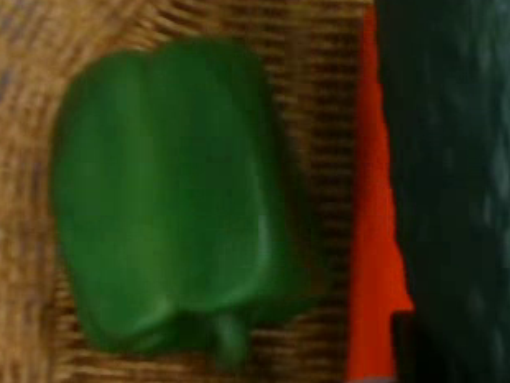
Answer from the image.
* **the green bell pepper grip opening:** 2.7 inches.
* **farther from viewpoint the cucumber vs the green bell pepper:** The green bell pepper.
